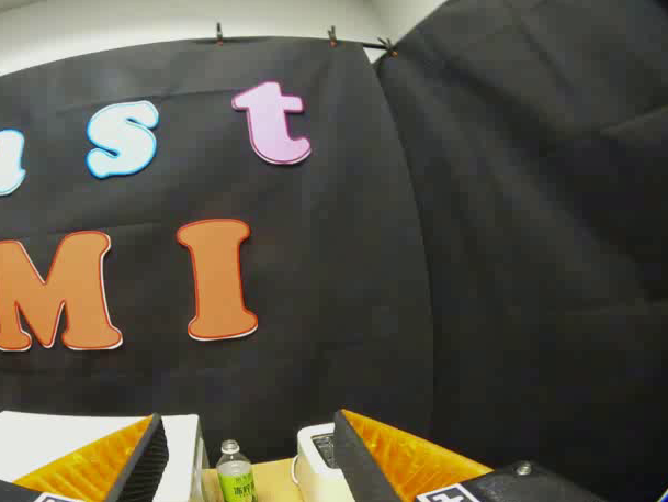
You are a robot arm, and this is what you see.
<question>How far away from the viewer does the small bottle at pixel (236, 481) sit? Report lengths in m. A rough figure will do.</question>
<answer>Depth: 0.44 meters.</answer>
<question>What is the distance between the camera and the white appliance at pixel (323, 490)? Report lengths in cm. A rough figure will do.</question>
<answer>Looks like 42 centimeters.</answer>
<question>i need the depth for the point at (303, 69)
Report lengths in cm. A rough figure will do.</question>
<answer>The point at (303, 69) sits about 92 centimeters away.</answer>
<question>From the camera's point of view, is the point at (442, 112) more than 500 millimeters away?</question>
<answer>yes</answer>
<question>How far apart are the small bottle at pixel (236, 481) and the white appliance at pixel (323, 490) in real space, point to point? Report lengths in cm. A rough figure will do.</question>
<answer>Estimated: 14 centimeters.</answer>
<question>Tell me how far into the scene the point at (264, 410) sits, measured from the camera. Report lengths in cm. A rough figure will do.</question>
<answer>Around 74 centimeters.</answer>
